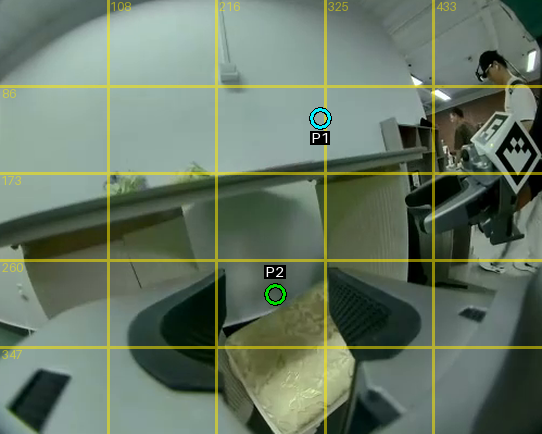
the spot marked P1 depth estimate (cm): 83.3
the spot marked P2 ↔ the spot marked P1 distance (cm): 100.7
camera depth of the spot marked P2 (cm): 80.1
